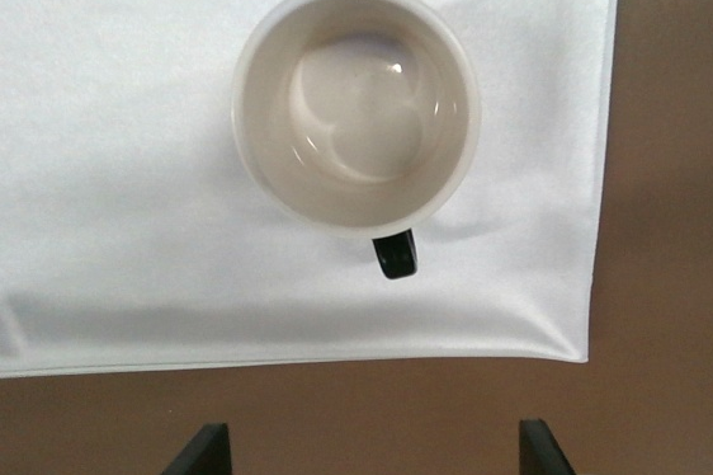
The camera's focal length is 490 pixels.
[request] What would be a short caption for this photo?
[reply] Empty mug seen from above
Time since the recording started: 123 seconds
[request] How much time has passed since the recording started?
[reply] 123 seconds have passed since the recording started.
[request] Determine whether the white mug seen at x=355, y=107 is within 30 centimetres of the end-effector fingertips. Yes or no?
[reply] Yes.
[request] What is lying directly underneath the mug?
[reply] A white cloth
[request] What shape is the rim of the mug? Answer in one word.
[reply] Circle
